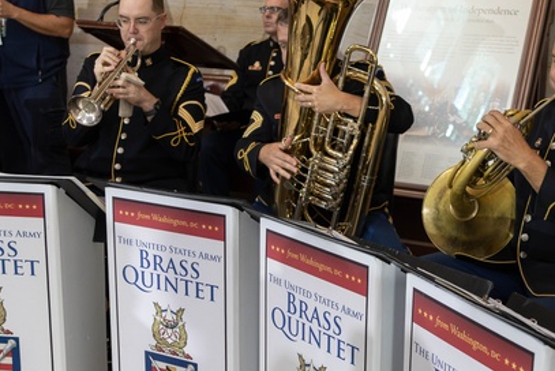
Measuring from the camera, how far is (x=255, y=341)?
290cm

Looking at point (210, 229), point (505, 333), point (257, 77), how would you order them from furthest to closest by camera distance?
point (257, 77) → point (210, 229) → point (505, 333)

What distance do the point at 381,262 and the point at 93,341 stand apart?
1.56 metres

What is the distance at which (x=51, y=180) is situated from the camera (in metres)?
3.06

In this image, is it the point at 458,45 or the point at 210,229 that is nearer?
the point at 210,229

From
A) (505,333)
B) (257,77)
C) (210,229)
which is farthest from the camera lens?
(257,77)

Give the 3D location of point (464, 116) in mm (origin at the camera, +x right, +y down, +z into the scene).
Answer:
(1081, -398, 5184)

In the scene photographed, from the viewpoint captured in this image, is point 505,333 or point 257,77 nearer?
point 505,333

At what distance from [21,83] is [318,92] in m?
3.72

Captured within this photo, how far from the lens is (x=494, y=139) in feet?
8.91

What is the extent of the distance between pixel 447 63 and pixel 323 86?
230 centimetres

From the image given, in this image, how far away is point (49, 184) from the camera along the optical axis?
3059 mm

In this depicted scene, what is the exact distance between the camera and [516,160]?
2.74 meters

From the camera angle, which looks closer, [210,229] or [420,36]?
[210,229]

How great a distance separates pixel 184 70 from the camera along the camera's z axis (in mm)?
4113

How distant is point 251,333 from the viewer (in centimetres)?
288

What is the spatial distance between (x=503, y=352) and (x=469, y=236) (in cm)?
141

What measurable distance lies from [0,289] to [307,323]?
4.02 feet

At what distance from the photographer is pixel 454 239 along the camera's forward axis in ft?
10.3

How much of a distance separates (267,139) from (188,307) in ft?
3.53

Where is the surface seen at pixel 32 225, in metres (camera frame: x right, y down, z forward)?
(-0.79, 0.13, 3.09)

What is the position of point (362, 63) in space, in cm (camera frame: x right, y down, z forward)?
(33, -47, 352)

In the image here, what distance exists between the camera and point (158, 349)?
9.92 feet
